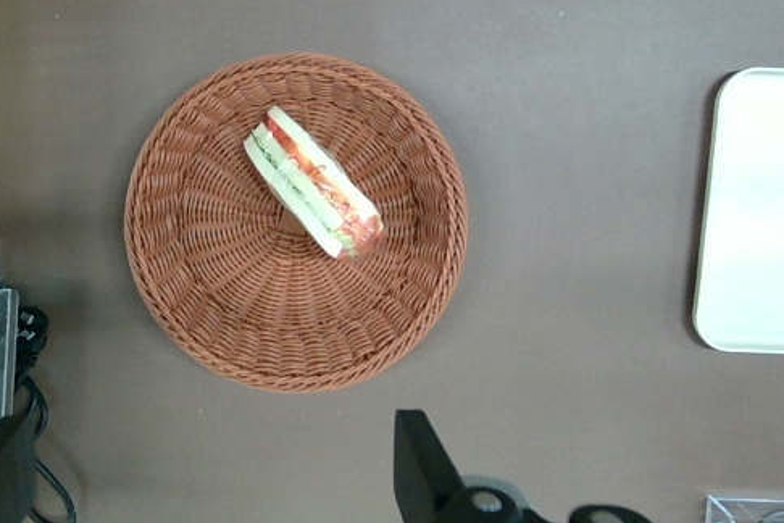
What does the sandwich located at 315,184 measure across in inches? Answer "none" if you can't see it.

2.1

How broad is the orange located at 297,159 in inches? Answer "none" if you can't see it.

none

Find the cream tray. Give the pixel, then the depth in inches. Answer "none" if you can't see it.

760,210, 22.8 in

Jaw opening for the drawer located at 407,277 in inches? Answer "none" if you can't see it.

none

Give the pixel coordinates of the round reddish-brown wicker basket. Answer "none" if you can't see it.

220,292

